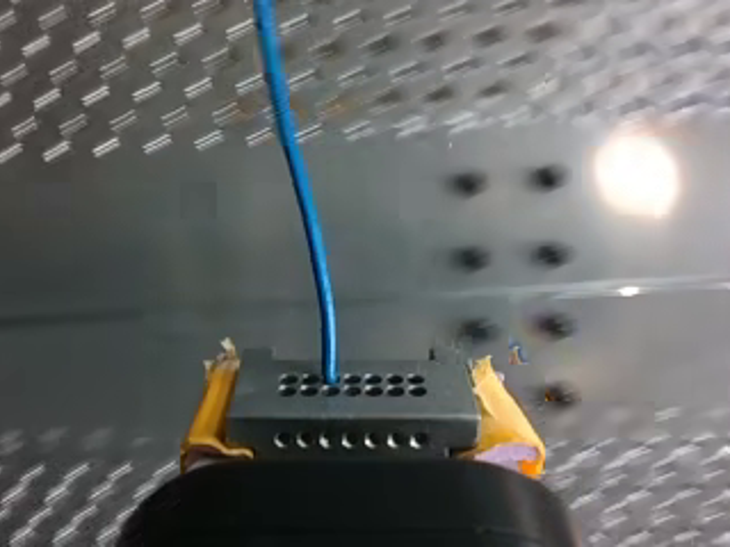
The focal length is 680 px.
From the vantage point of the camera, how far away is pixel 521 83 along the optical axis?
264 millimetres

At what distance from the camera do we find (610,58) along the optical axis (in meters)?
0.26

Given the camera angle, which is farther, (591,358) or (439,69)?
(591,358)

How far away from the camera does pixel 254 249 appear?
27.5 cm

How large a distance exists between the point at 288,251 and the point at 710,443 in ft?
0.63

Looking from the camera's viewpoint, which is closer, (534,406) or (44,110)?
(44,110)

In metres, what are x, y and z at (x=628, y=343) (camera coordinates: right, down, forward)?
(0.106, 0.028, 0.282)

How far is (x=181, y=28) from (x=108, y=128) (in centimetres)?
4.8

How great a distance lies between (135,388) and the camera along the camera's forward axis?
0.29 m

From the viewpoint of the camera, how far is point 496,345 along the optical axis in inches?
11.09

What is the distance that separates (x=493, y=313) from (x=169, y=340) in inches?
5.26

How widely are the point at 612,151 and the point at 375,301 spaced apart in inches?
4.24

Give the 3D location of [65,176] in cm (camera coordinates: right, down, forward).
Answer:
(-11.9, -3.8, 27.0)

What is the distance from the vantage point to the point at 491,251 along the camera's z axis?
0.28 m

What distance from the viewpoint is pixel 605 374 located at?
0.28 metres

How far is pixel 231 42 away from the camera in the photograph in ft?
0.85
